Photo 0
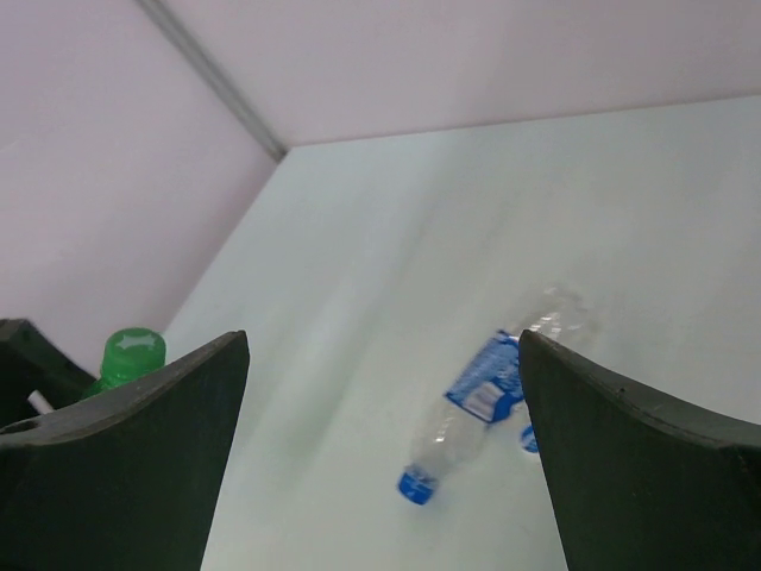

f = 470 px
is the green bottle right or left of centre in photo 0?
left
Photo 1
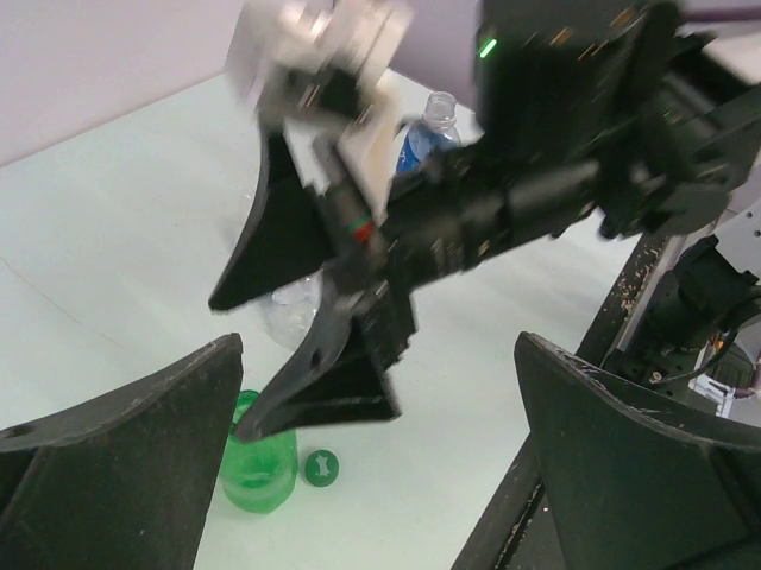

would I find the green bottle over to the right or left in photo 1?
left
